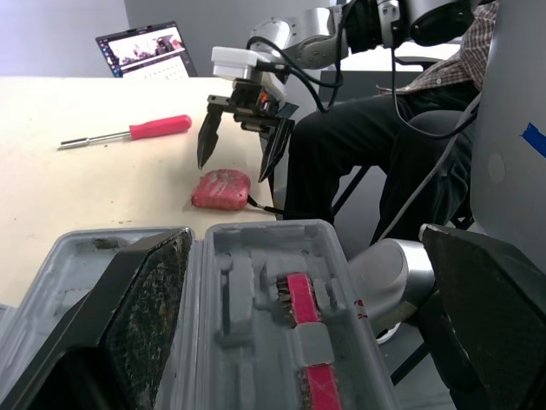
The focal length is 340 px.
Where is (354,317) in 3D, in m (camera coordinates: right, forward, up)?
(0.059, 0.244, -0.081)

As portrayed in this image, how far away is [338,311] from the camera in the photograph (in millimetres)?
250

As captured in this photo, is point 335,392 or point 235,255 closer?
point 335,392

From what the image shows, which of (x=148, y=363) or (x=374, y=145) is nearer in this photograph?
(x=148, y=363)

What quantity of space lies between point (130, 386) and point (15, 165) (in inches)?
18.65

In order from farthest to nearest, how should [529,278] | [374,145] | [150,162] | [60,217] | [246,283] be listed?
[374,145] → [150,162] → [60,217] → [246,283] → [529,278]

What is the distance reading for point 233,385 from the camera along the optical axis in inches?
8.38

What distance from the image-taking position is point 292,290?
25.9 centimetres

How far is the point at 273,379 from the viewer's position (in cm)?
21.6

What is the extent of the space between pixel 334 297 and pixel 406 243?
0.184 metres

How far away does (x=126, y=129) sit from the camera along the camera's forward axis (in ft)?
1.663

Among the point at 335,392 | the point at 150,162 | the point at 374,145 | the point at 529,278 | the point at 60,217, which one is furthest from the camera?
the point at 374,145

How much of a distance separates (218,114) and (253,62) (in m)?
0.075

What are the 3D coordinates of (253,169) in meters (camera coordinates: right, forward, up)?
(-0.024, 0.429, 0.044)

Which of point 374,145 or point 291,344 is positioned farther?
point 374,145

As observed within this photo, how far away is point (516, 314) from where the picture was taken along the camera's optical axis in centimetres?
6.4

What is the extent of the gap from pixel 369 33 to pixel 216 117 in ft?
0.629

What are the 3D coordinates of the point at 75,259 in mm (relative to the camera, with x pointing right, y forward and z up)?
(-168, 291, -46)

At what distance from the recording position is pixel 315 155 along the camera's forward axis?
0.960 meters

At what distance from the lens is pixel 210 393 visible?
0.206 m

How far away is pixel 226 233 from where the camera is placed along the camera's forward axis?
0.308m

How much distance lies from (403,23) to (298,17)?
117 mm
